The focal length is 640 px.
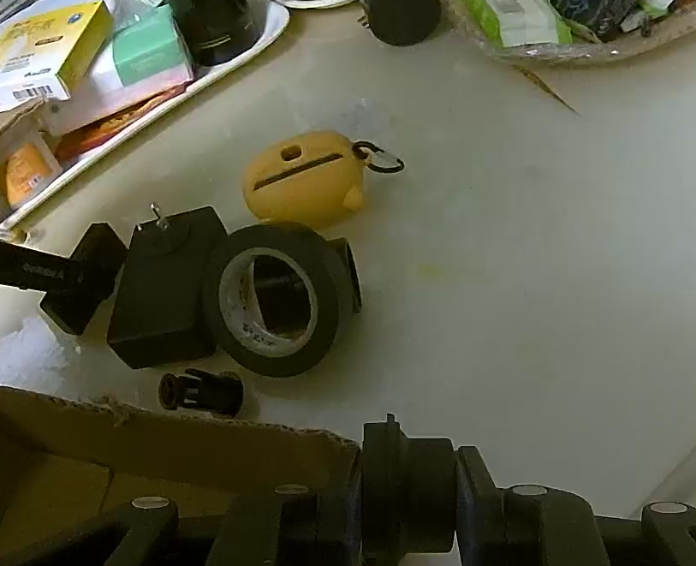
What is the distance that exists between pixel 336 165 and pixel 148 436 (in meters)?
0.182

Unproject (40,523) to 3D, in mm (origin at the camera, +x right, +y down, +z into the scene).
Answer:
(-166, 124, 294)

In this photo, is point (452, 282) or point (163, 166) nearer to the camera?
point (452, 282)

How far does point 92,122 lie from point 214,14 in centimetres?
14.0

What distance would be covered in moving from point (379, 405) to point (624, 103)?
0.251 m

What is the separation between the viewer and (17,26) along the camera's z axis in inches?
19.62

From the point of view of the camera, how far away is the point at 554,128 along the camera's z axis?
1.234 feet

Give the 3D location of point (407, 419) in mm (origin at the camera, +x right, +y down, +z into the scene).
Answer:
(26, 62, 286)

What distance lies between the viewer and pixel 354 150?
358 mm

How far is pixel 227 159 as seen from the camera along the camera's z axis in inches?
17.65

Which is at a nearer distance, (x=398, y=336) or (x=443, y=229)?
(x=398, y=336)

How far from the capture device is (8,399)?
266mm

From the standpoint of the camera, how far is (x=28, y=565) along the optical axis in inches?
2.74

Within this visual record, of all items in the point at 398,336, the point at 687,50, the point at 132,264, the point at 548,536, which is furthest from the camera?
the point at 687,50

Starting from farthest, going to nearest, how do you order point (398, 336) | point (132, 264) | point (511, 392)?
1. point (132, 264)
2. point (398, 336)
3. point (511, 392)

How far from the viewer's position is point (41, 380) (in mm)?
368

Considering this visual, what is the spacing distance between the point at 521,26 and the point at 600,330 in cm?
23.4

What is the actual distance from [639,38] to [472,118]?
137 millimetres

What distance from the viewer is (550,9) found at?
15.98 inches

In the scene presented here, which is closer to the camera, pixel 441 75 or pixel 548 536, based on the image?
pixel 548 536

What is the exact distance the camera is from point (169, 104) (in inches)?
19.08

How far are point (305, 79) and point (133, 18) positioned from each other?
0.175 m

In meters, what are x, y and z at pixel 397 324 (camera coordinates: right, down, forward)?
(0.025, 0.021, 0.320)
